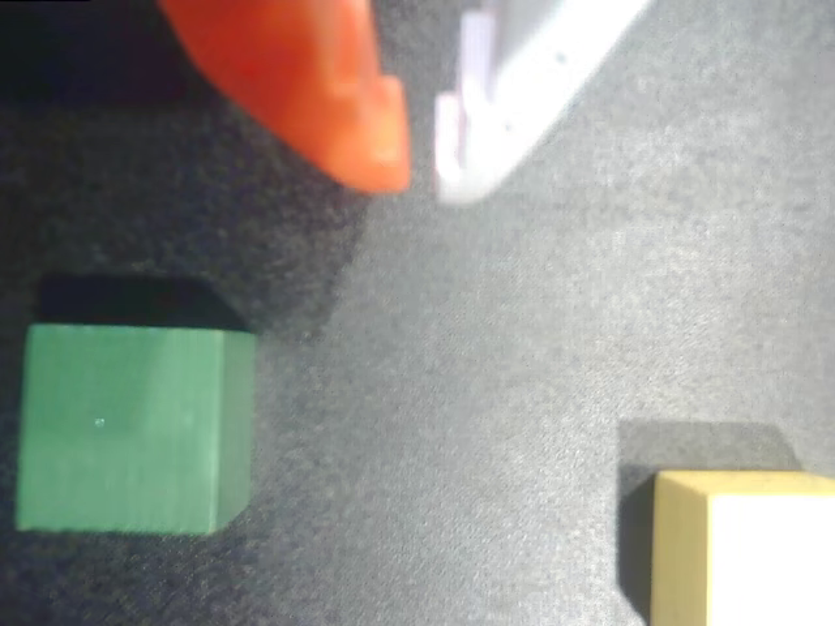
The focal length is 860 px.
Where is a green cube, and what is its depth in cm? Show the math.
Pixel: (137, 431)
Edges: (132, 531), (139, 328)
Apparent size = √((139 - 132)² + (531 - 328)²) = 203 px
True size ≈ 2.5 cm
Depth = focal length × true size / apparent size = 860 × 2.5 / 203 = 10.6 cm
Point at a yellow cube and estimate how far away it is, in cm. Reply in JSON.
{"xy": [744, 540], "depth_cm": 10.0}
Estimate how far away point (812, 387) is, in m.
0.126
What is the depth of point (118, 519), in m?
0.103
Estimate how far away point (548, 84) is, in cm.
13.2
